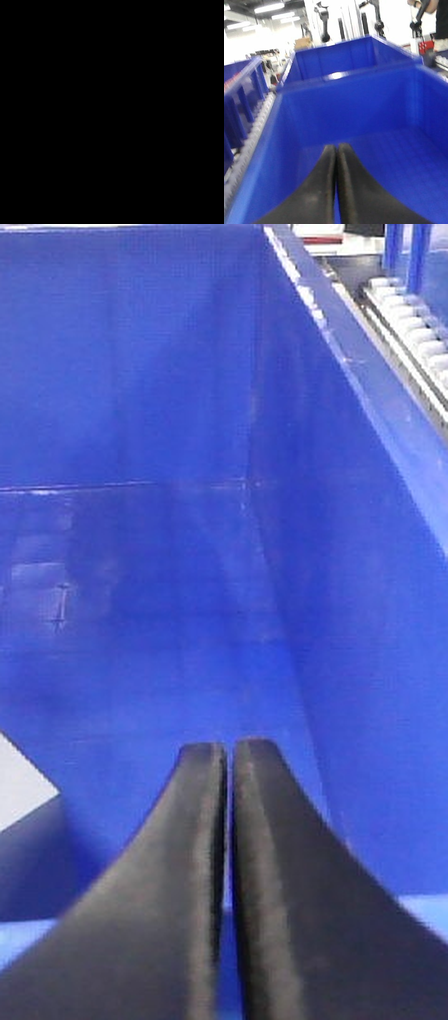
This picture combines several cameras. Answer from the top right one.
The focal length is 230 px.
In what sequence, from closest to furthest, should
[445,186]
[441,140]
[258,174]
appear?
[258,174]
[445,186]
[441,140]

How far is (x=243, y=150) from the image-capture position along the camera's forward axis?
25.39 inches

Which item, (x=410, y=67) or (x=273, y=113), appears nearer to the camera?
(x=273, y=113)

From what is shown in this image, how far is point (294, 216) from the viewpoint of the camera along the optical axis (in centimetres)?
6.2

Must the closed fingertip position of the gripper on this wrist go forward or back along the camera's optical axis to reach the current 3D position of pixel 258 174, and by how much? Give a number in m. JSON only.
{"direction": "forward", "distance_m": 0.163}

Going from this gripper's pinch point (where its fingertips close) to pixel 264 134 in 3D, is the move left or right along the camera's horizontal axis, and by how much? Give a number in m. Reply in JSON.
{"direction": "left", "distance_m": 0.110}

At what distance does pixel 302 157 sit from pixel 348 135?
124 millimetres

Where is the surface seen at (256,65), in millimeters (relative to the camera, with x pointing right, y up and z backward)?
(-318, 183, -920)

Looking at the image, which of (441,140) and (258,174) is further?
(441,140)

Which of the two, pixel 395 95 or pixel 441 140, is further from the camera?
pixel 395 95

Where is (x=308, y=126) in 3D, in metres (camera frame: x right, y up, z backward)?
(-0.065, -0.034, -0.556)

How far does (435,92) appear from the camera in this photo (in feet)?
1.463

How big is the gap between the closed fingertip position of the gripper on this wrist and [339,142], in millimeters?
461

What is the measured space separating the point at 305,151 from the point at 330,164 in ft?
1.574

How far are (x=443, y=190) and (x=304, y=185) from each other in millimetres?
382

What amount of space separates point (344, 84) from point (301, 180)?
0.224m

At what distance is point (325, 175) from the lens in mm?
88

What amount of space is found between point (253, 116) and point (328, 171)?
78.4 cm

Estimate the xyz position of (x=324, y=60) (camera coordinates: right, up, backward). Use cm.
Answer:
(-5.1, 22.4, -99.3)

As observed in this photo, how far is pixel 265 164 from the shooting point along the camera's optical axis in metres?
0.319

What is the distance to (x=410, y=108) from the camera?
0.559 meters

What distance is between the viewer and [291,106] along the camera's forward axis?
52.6 cm

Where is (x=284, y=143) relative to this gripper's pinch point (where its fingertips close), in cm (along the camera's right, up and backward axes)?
(-9.8, -3.3, -31.6)

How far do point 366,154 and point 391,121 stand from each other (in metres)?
0.111

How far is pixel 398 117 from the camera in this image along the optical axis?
1.867 feet

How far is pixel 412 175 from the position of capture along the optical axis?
0.440 metres

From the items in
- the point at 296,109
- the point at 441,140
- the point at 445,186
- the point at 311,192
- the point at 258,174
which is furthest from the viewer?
the point at 296,109
